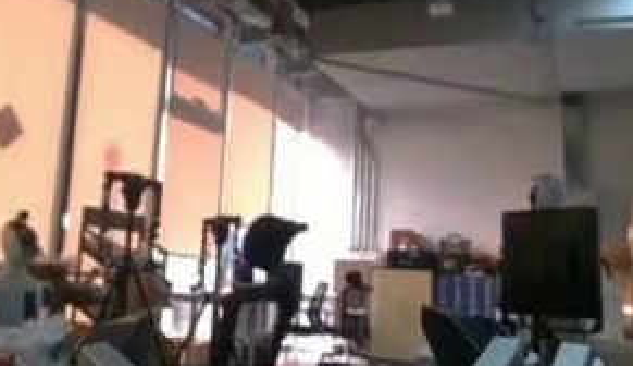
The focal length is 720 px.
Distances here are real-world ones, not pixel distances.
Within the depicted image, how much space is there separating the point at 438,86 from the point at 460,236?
5.580 ft

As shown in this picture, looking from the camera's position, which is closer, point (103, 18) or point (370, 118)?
point (103, 18)

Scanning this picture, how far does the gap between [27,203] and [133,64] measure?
1732 mm

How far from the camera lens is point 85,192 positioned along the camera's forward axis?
18.875ft

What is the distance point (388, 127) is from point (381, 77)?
2.293 feet

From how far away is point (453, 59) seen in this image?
24.462ft

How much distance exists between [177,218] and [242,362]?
4.966 metres

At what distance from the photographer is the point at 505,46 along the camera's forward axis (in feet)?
23.216

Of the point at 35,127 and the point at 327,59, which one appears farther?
the point at 327,59

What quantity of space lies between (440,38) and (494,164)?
5.505 ft

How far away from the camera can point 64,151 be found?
5517 mm

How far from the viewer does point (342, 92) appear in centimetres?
849.6

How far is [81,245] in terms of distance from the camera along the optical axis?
5580 mm

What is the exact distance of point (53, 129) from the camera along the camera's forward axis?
541.5cm

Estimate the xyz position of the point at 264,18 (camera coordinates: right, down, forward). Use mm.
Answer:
(-557, -1716, 7402)

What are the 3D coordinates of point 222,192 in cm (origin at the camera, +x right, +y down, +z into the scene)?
(-101.3, 9.9, 761.7)

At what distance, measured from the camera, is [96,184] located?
19.254ft

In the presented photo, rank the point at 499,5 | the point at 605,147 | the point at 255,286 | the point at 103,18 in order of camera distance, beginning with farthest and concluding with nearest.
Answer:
1. the point at 605,147
2. the point at 499,5
3. the point at 103,18
4. the point at 255,286

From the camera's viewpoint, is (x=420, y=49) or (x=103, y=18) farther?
(x=420, y=49)

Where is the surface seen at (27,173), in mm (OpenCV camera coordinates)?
(-2168, -74, 5189)

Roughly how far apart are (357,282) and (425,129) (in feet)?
6.240

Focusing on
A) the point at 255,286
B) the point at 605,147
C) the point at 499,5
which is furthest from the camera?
the point at 605,147

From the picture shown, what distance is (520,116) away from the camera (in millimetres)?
8052
